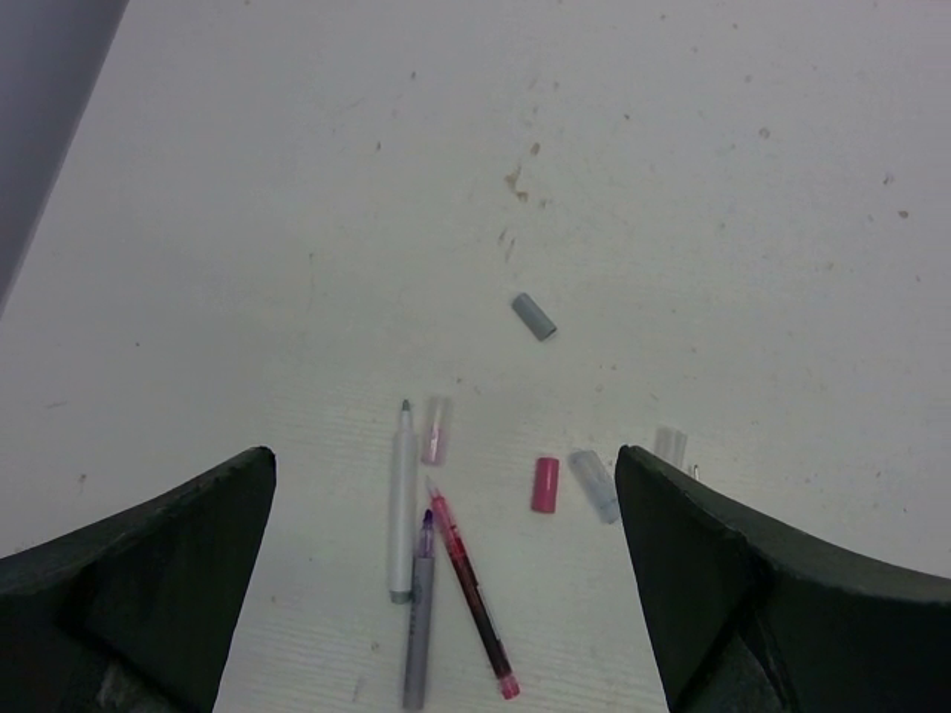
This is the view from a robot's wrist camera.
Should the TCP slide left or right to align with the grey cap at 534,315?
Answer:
right
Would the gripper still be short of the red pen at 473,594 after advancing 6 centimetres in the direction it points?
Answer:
no
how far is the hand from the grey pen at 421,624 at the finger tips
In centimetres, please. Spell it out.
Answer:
nineteen centimetres
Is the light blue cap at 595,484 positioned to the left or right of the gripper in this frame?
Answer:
right
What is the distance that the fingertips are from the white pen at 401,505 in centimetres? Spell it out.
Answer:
eighteen centimetres
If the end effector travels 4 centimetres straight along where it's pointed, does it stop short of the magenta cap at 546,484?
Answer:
yes
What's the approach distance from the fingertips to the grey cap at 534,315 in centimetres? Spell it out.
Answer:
eighteen centimetres
